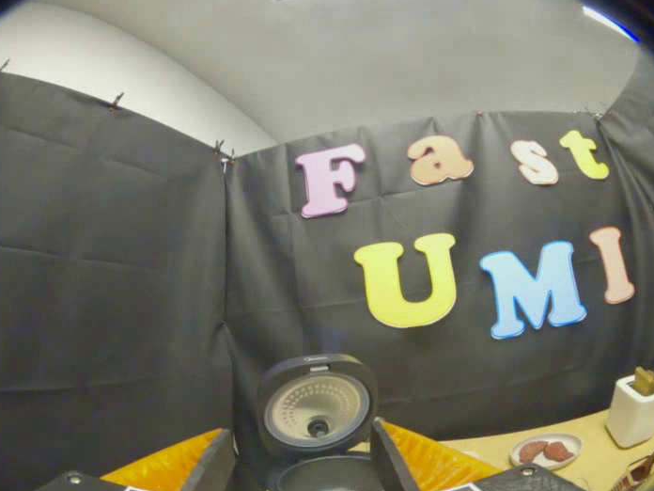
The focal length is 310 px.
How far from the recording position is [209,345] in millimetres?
991

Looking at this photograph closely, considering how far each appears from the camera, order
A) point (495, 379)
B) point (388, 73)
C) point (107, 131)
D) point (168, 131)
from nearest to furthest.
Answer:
point (495, 379) → point (107, 131) → point (168, 131) → point (388, 73)

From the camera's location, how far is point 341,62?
85.81 inches

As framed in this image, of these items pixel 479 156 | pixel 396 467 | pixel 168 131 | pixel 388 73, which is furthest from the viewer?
pixel 388 73

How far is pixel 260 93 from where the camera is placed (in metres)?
2.576

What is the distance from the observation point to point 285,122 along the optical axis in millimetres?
3011

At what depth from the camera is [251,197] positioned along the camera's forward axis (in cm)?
131.9

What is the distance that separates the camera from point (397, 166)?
1169mm

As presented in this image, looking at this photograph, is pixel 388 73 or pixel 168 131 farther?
pixel 388 73

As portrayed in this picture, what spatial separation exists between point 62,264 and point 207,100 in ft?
7.526

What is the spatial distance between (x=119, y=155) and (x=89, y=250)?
0.453 meters

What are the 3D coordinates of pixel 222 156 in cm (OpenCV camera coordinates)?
(-55.4, -56.2, 149.8)

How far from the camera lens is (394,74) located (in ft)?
7.353

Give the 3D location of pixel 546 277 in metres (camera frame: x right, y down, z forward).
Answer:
(0.745, 0.096, 0.812)

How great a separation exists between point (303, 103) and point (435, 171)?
7.152 feet

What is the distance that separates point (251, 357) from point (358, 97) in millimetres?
2696

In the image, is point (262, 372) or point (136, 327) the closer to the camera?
point (136, 327)

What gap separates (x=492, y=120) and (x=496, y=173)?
0.353m

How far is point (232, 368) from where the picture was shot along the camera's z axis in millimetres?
1030

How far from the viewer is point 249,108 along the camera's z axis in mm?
2779

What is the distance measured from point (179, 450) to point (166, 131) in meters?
1.447

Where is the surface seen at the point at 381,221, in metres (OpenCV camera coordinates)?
(0.203, -0.102, 1.091)

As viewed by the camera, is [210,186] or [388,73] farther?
[388,73]
